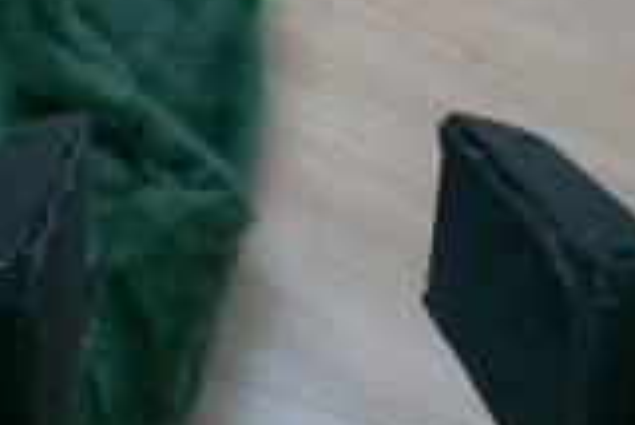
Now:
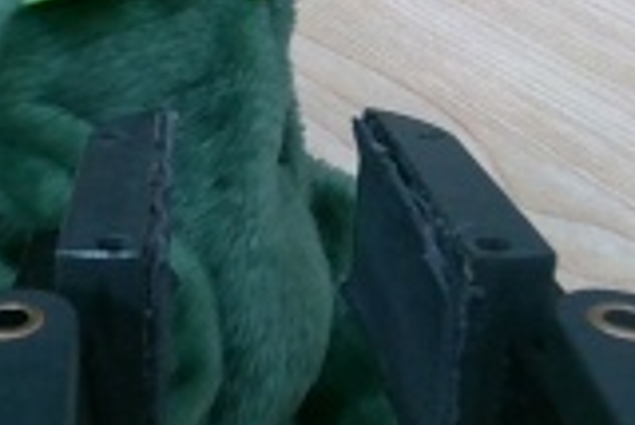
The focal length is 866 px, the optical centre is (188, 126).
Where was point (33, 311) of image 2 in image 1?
on the gripper
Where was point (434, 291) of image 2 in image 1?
on the gripper
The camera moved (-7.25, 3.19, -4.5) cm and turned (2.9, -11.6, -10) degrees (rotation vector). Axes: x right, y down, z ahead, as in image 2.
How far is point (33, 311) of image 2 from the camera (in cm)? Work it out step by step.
In image 1: it moves with the camera, so can't triangulate
Depth: about 7.0 cm
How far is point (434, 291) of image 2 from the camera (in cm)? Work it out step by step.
In image 1: it moves with the camera, so can't triangulate
Depth: about 8.0 cm
